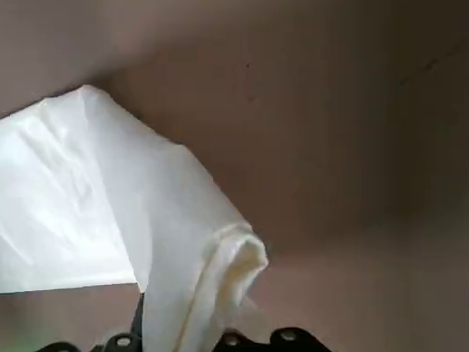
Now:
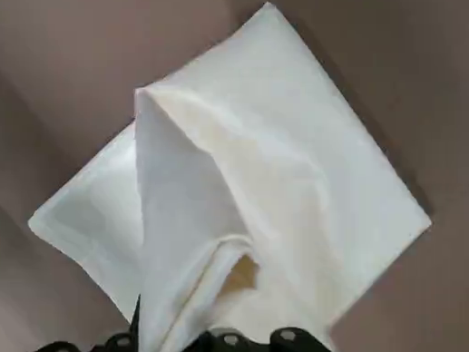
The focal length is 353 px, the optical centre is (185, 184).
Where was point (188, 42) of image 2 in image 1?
[4, 94]
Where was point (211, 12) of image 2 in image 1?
[21, 80]
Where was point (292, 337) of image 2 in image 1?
on the gripper
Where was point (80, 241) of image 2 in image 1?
out of view
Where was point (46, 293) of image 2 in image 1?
out of view
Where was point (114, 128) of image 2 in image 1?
out of view
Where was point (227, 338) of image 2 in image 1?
on the gripper
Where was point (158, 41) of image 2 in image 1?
out of view
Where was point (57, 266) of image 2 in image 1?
out of view
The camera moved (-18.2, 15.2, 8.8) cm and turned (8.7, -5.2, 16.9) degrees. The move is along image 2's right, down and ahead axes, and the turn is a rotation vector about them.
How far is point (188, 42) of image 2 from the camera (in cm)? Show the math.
Same point in image 1: (4, 94)
Lens distortion: small
Corrected for the turn = (4, 94) rotated by (-8.7, 5.2, -16.9) degrees = (35, 199)
Shift in y = 199 - 42 = 157 px
Pixels from centre = 199 - 184 = 15 px
Depth = (focal length × move down - pixels from centre × move ahead) / shift = (353 × 15.2 - 15 × 8.8) / 157 = (5365.6 - 132) / 157 = 5233.6 / 157 = 33.3 cm
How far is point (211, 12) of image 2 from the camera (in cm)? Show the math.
Same point in image 1: (21, 80)
Lens distortion: small
Corrected for the turn = (21, 80) rotated by (-8.7, 5.2, -16.9) degrees = (47, 182)
Shift in y = 182 - 12 = 170 px
Pixels from centre = 182 - 184 = -2 px
Depth = (focal length × move down - pixels from centre × move ahead) / shift = (353 × 15.2 - (-2) × 8.8) / 170 = (5365.6 - (-17.6)) / 170 = 5383.2 / 170 = 31.7 cm
